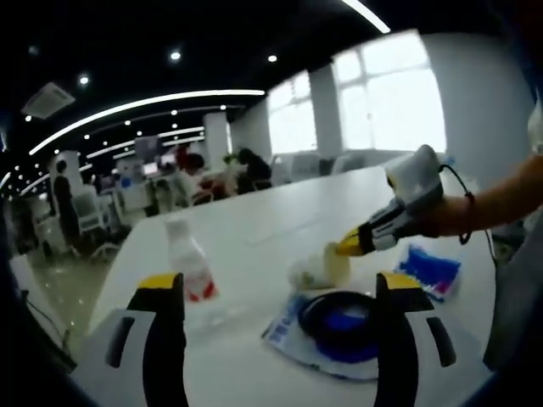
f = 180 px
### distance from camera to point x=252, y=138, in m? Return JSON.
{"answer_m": 5.19}

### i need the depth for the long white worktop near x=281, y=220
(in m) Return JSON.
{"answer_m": 0.61}

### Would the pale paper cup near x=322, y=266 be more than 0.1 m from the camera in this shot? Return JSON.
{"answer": true}

